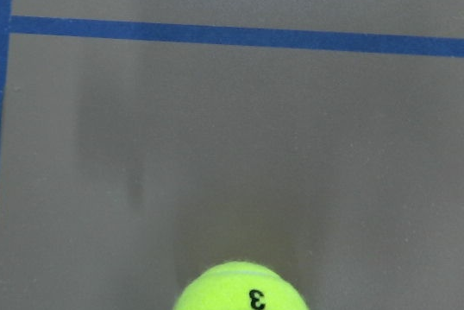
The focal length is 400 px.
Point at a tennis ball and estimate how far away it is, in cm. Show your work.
Position in the image: (235, 290)
Opposite edges: (184, 291), (297, 291)
Size in pixels = 297 - 184 = 113 px
True size: about 5.1 cm
Depth = focal length * true size / size in pixels = 400 * 5.1 / 113 = 18.1 cm
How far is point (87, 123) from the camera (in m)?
0.217
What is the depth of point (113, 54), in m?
0.215
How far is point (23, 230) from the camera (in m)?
0.220
